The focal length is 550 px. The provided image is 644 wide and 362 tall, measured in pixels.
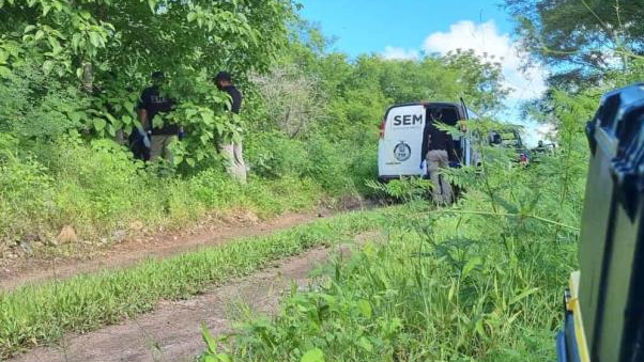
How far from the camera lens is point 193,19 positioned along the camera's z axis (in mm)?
7619

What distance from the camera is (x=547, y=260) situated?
3036mm

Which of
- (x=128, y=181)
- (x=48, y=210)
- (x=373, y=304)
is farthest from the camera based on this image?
(x=128, y=181)

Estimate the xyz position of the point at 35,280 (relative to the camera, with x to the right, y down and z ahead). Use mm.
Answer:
(-2452, 851, 5173)

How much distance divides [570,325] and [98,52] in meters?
8.33

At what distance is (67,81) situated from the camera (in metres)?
7.90

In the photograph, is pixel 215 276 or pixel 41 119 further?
pixel 41 119

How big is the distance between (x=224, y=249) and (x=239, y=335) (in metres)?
3.00

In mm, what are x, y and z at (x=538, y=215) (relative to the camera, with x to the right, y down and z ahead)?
(1293, 206, 3166)

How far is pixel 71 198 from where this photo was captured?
658cm

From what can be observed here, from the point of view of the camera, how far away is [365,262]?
12.2 feet

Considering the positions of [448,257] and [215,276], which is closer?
[448,257]

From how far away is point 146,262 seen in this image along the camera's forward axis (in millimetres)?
5530

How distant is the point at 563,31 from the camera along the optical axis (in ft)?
51.3

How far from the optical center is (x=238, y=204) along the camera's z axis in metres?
8.67

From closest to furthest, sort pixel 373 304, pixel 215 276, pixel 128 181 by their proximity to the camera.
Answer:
pixel 373 304
pixel 215 276
pixel 128 181

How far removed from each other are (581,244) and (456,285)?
4.32ft

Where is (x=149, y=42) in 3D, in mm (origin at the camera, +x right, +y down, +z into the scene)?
(-2634, -2159, 8770)

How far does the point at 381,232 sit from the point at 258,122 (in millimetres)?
10779

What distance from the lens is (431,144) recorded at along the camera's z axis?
9.13 meters

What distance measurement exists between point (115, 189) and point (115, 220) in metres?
0.53

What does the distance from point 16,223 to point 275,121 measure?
15383 millimetres
